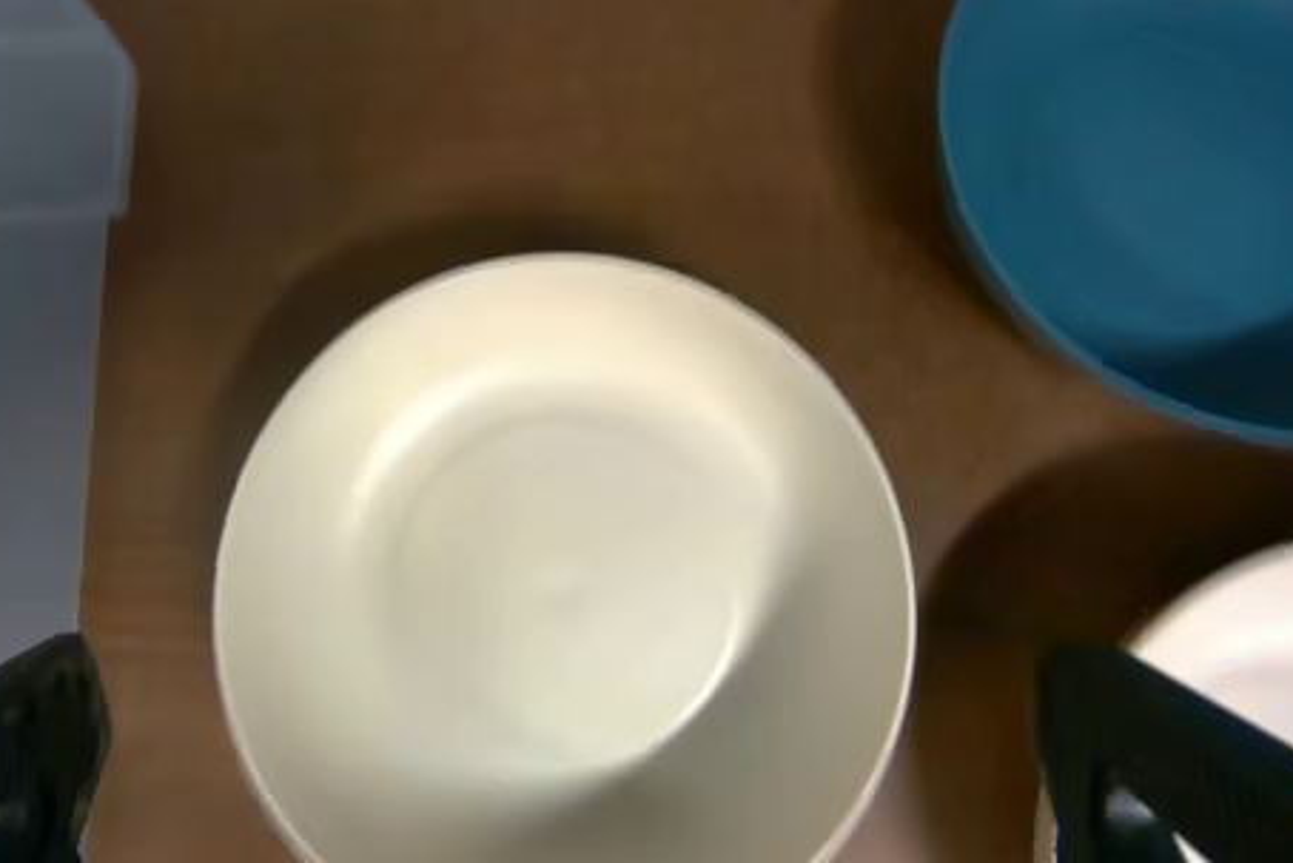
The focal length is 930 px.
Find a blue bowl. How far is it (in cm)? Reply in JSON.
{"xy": [1211, 123], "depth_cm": 33.2}
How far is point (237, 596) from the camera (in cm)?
27.4
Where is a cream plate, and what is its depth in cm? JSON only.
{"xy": [562, 548], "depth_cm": 31.4}
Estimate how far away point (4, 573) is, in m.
0.26
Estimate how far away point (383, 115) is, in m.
0.35
